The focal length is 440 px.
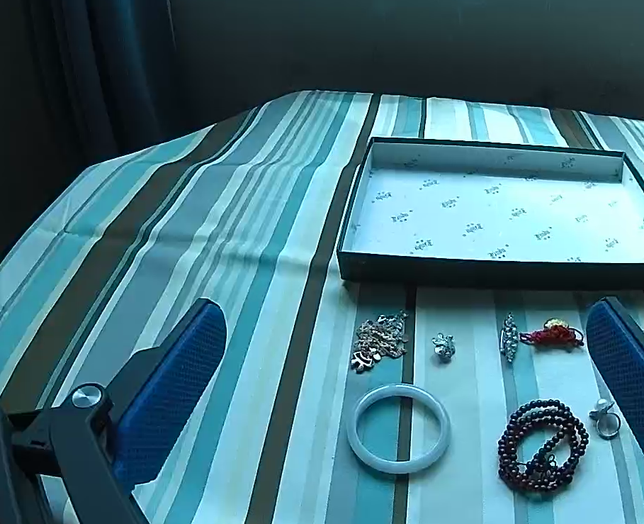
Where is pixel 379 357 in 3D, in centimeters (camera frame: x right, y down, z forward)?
(4.2, 7.5, 33.2)

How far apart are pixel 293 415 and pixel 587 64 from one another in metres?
0.933

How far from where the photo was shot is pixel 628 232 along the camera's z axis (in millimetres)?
386

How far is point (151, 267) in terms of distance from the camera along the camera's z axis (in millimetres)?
430

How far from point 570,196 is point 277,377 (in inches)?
14.88

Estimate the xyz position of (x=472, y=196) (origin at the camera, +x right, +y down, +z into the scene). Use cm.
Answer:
(16.8, -7.1, 46.4)

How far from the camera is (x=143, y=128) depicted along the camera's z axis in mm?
886

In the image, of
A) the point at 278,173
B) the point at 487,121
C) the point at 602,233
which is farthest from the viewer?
the point at 487,121

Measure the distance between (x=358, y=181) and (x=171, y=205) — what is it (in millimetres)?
230

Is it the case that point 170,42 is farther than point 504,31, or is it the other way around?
point 170,42

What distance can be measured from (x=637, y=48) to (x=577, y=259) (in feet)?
2.368

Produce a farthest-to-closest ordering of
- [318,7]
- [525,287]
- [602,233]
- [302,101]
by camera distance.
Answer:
1. [318,7]
2. [302,101]
3. [602,233]
4. [525,287]

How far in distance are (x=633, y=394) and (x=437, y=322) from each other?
27.3cm

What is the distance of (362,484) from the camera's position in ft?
0.856

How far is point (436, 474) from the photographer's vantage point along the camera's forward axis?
0.846 ft

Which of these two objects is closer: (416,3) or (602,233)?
(602,233)

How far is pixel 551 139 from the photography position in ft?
1.844

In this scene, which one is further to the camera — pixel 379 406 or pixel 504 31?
pixel 504 31

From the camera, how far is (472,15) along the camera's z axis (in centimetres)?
76.9

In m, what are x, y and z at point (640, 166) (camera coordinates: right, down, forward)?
(0.460, -0.125, 0.501)

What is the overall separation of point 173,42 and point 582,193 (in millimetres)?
934

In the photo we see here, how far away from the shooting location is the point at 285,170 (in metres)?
0.539

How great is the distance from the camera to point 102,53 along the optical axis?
0.754m
